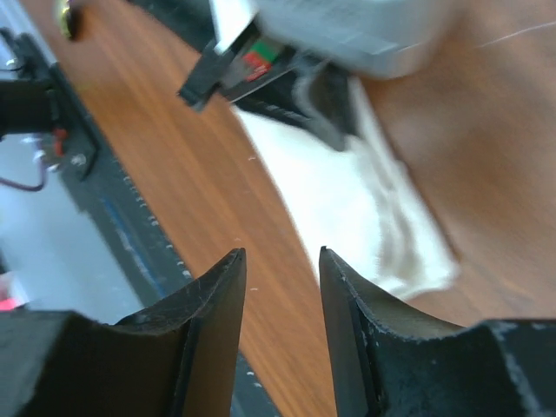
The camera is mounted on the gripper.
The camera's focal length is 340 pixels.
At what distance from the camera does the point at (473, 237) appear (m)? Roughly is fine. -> about 0.20m
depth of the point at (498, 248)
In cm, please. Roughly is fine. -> about 20cm
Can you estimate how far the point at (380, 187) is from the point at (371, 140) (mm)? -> about 30mm
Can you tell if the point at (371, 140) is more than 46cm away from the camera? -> nope
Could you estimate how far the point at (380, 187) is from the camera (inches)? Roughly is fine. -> about 8in
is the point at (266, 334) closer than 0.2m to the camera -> nope
